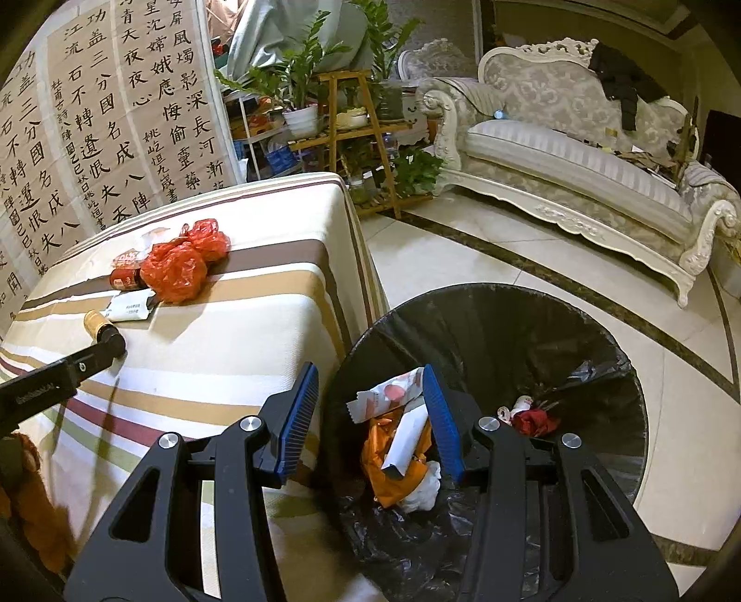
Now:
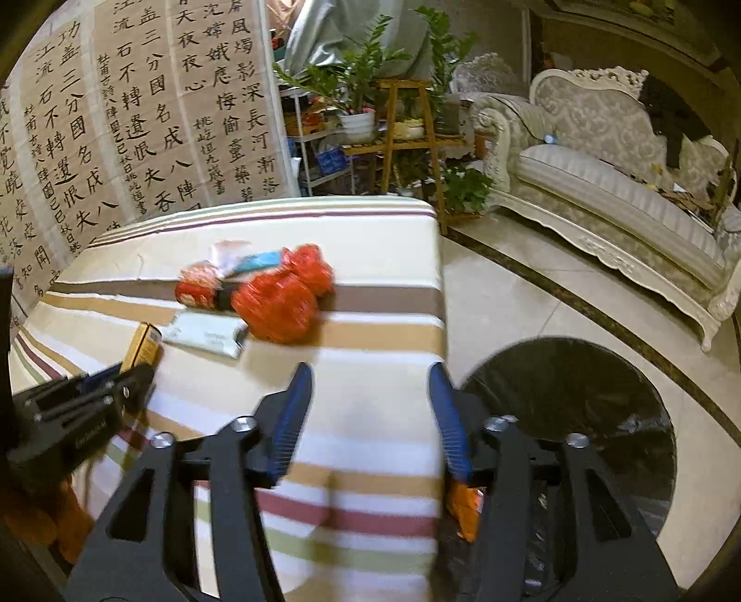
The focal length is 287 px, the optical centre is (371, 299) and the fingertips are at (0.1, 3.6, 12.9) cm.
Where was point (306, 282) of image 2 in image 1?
[198, 248]
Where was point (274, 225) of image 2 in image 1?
[197, 214]
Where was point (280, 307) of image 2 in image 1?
[171, 268]
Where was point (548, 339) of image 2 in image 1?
[464, 286]
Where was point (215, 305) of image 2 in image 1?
[137, 283]
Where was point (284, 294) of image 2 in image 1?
[173, 257]
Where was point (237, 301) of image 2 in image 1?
[142, 270]
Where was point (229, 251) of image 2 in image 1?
[152, 238]
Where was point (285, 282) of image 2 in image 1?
[177, 248]
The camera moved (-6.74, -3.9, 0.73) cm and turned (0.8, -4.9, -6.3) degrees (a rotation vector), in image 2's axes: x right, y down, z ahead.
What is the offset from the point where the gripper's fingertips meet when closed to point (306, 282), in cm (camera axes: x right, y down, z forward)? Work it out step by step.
In image 1: (198, 248)
Lens distortion: too large to triangulate
Depth ≈ 19.2 cm
Right of the camera = (x - centre x) × depth / focal length = (306 - 371) × 19.2 / 287 = -4.3 cm
Down from the camera = (y - centre y) × depth / focal length = (282 - 299) × 19.2 / 287 = -1.1 cm
Offset = (right, down, depth) - fingertips = (-4.3, -1.1, 19.2) - (0.1, 3.6, 12.9) = (-4.4, -4.7, 6.3) cm
Between the fingers? no
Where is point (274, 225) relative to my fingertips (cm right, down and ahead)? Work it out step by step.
In image 1: (197, 214)
Lens distortion: too large to triangulate
Depth ≈ 31.7 cm
Right of the camera ≈ -11.5 cm
Down from the camera ≈ -8.8 cm
Offset = (right, down, depth) - fingertips = (-11.5, -8.8, 31.7) - (0.1, 3.6, 12.9) = (-11.6, -12.4, 18.8) cm
Between the fingers? no
